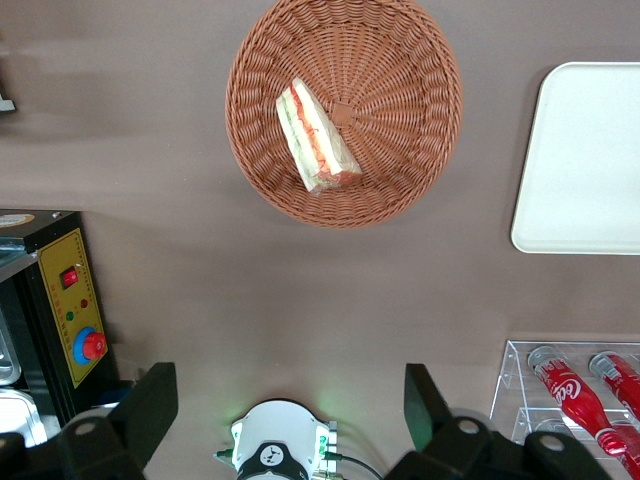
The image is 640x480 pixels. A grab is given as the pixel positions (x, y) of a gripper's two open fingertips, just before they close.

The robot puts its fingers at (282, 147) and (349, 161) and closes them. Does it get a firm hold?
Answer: No

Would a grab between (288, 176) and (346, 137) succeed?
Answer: Yes

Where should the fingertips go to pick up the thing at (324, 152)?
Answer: [[287, 166], [343, 135]]

